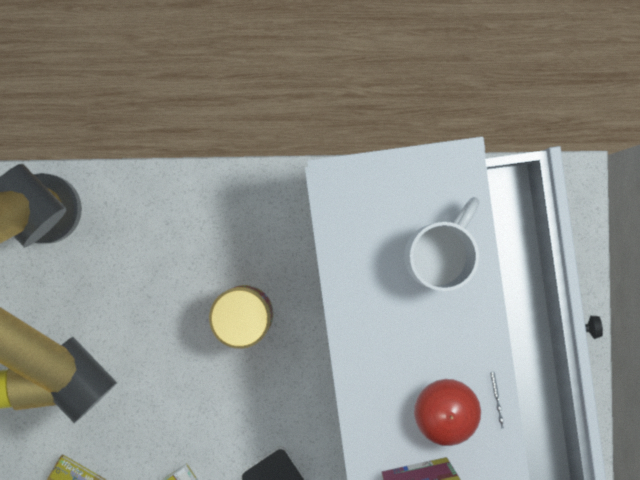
(1) Estimate the distance that separates the mug @ column 444, row 252 and the can @ column 241, row 316. Measure in centimetres. Round it. Leave out the unit.
Solution: 29
(2) distance camera the mug @ column 444, row 252
Measure in centimetres. Round it. Leave out the unit.
Solution: 132
(3) I need to know which is nearer the camera, the spot at pixel column 369, row 447 or the spot at pixel column 64, row 423.
Solution: spot at pixel column 369, row 447
(4) Measured from the camera, is the spot at pixel column 230, row 54 farther than the spot at pixel column 386, row 405? Yes or no?
Solution: yes
(5) Based on this photo, what's the distance between the spot at pixel column 230, row 54 and the spot at pixel column 567, row 335? Measure in centimetres. Round it. Leave out the unit.
Solution: 134
